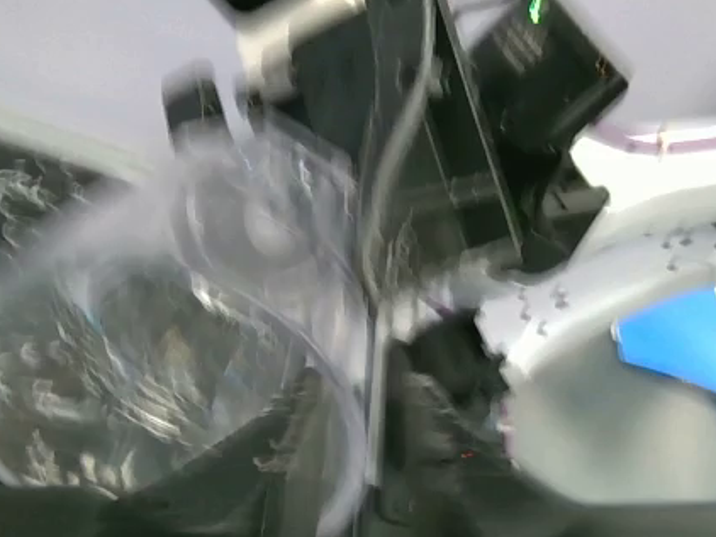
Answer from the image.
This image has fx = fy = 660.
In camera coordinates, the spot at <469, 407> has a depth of 529mm.
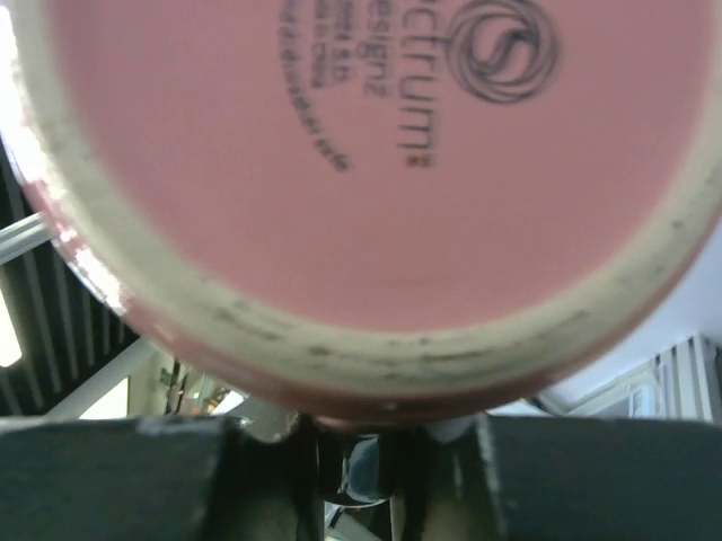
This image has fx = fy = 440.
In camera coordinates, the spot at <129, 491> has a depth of 30mm.
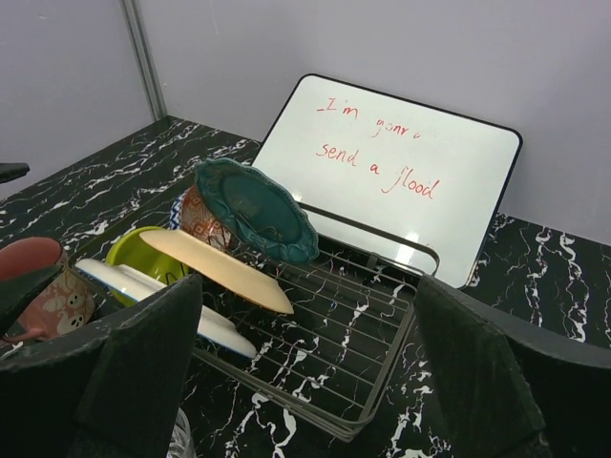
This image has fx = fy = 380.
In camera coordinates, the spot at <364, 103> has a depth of 685mm.
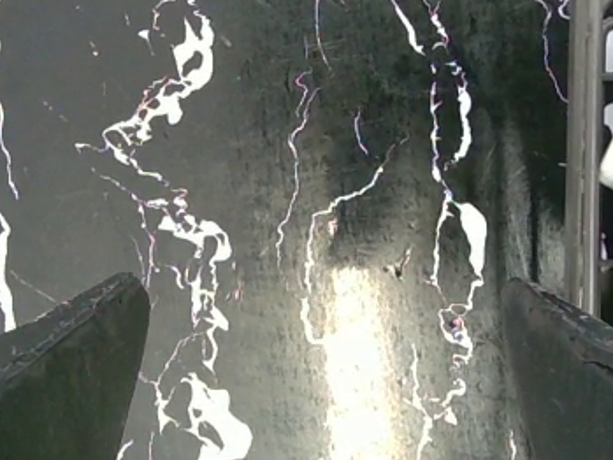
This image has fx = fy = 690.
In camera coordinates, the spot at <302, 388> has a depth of 273mm.
